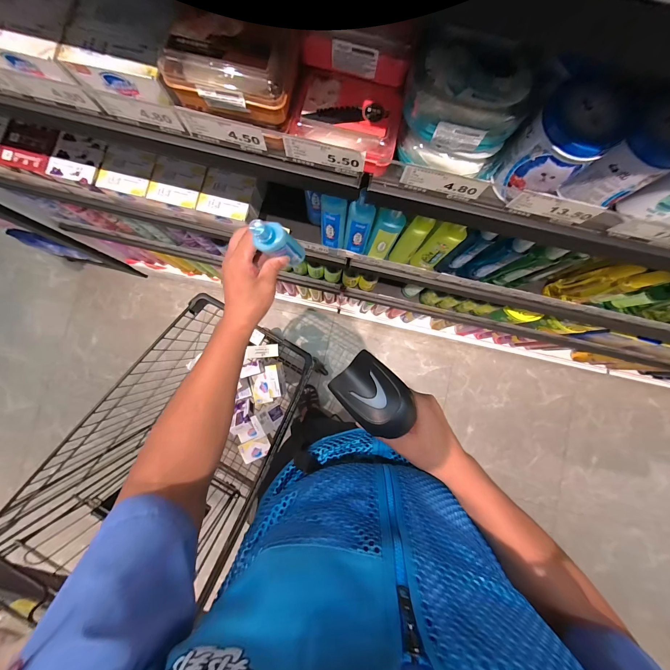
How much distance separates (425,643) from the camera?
189mm

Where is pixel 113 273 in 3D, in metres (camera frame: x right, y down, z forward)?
(-0.991, -0.273, 1.278)

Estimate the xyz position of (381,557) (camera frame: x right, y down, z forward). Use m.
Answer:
(0.039, 0.187, 0.240)

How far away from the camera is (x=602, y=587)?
117.5 centimetres

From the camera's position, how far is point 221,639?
0.609 ft

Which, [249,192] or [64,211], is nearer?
[249,192]

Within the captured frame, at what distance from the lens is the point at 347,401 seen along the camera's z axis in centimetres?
33.9

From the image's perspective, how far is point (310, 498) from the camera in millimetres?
331

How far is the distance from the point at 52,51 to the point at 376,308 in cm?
104.2

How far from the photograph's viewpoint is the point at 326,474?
1.189 ft

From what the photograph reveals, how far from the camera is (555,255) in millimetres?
432

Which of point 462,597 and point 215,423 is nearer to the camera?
point 462,597

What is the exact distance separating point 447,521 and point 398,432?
101 mm

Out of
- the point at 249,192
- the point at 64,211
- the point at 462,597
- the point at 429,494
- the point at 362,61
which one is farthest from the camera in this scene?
the point at 64,211

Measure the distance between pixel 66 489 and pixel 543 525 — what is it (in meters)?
1.665

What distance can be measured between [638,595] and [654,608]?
77 mm

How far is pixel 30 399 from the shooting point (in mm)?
1238

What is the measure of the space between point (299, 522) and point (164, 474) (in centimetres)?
15.7

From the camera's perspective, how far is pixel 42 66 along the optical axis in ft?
0.947

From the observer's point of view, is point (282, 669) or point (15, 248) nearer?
point (282, 669)

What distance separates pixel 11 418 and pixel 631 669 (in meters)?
1.908

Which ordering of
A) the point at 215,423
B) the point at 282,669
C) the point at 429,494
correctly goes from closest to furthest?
the point at 282,669 < the point at 429,494 < the point at 215,423

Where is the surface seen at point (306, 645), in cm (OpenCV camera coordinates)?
(-1.8, 19.4, 17.9)
